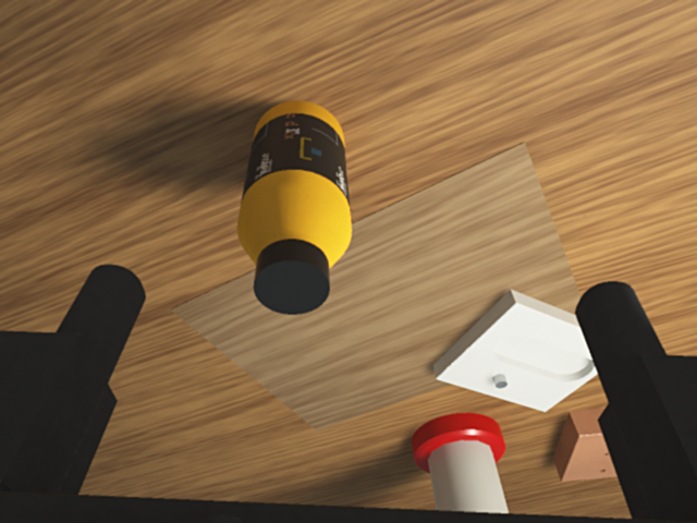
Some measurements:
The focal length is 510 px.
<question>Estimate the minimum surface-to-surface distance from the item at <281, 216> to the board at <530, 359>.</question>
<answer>About 16.5 centimetres</answer>
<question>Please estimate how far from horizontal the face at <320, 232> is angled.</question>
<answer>About 62 deg</answer>
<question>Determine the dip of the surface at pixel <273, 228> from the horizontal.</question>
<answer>About 62 deg</answer>
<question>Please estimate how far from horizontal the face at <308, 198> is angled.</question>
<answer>About 62 deg</answer>
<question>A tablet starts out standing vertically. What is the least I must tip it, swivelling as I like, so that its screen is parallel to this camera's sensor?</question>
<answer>About 48 deg</answer>
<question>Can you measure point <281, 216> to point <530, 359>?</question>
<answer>About 29.4 centimetres</answer>
